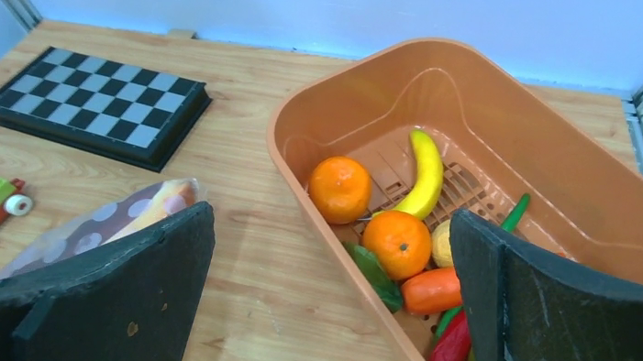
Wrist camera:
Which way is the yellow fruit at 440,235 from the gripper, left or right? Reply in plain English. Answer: The side of the gripper that the yellow fruit at 440,235 is on is the right.
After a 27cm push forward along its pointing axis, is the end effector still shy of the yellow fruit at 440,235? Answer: no
